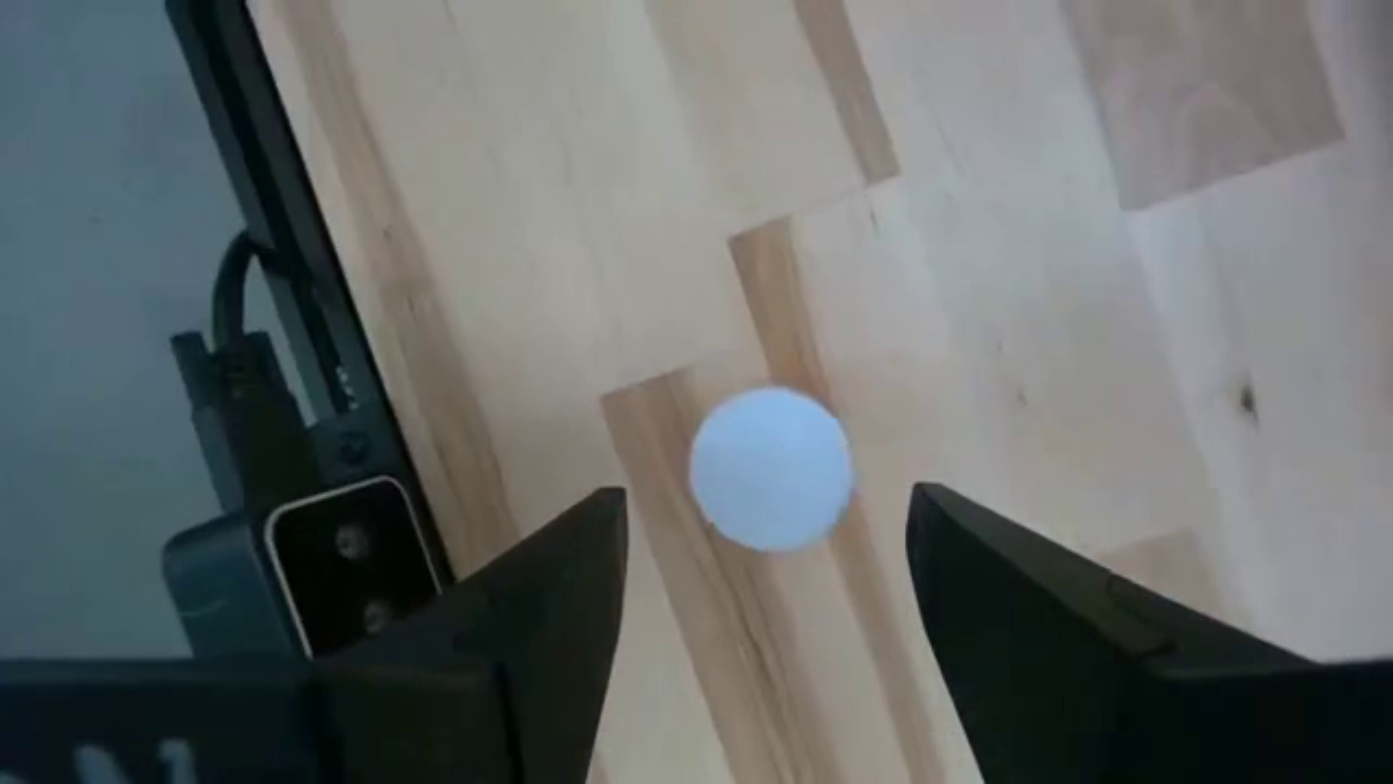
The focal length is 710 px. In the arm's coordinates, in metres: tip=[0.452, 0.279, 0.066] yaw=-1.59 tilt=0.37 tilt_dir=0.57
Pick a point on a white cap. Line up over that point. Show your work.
White cap: pixel (773, 467)
Where the gripper would land: (772, 508)
Gap right in the picture ≈ 0.000 m
Gap up in the picture ≈ 0.006 m
Picture right, in the arm's axes = (cos(yaw), sin(yaw)) = (cos(-1.59), sin(-1.59)) = (-0.019, -1.000)
Picture up, in the arm's axes = (-sin(yaw), cos(yaw)) = (1.000, -0.019)
Move = gap right × picture right + gap up × picture up = 0.000 × (-0.019, -1.000) + 0.006 × (1.000, -0.019) = (0.006, 0.000) m
New position = tip + move = (0.452, 0.279) + (0.006, 0.000) = (0.458, 0.279) m
Distance to move = √(0.006² + 0.000²) = 0.006 m
Lined up already (within 0.02 m)? 0.006 < 0.02, so yes
